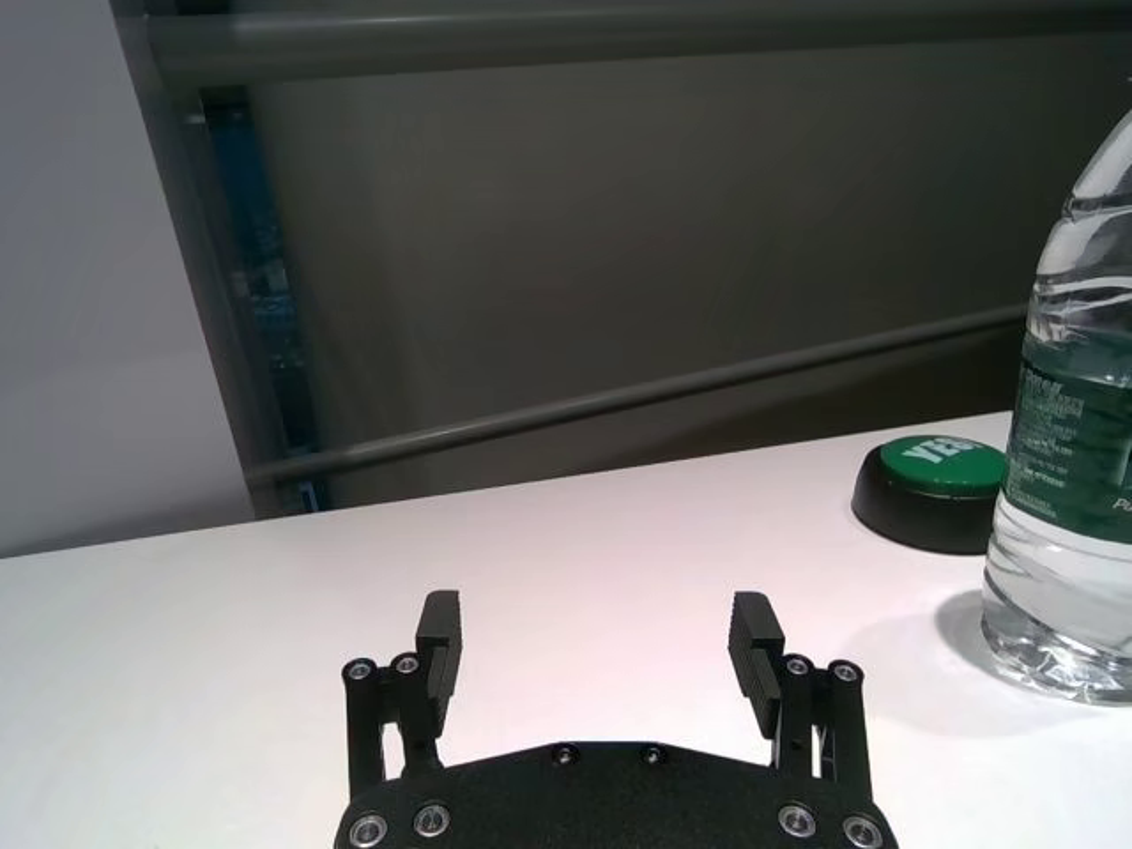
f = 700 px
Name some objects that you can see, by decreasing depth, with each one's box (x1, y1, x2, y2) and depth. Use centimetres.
1. green and black button: [853, 435, 1006, 554]; 35.2 cm
2. clear plastic water bottle: [983, 113, 1132, 702]; 24.3 cm

